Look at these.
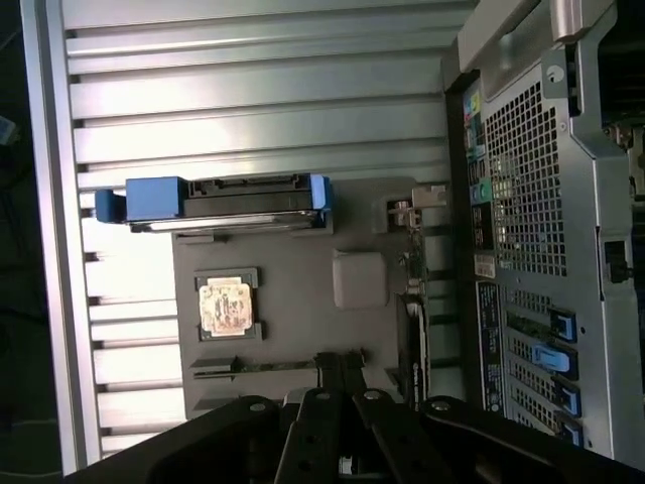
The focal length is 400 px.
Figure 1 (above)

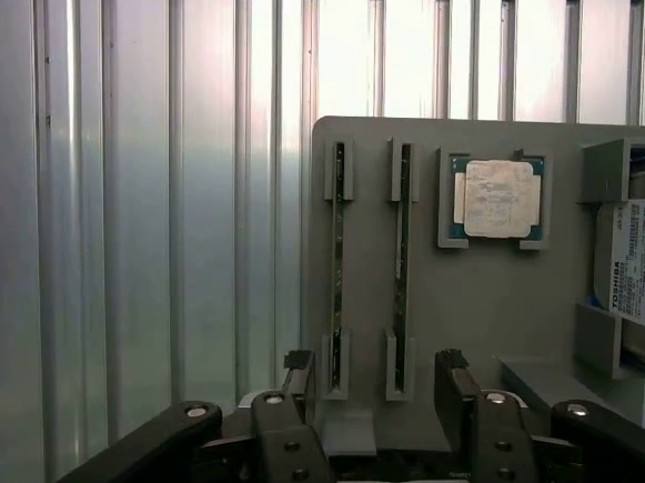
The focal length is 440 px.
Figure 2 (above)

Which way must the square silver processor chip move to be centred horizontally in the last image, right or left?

Left

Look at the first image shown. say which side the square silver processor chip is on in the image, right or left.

Left

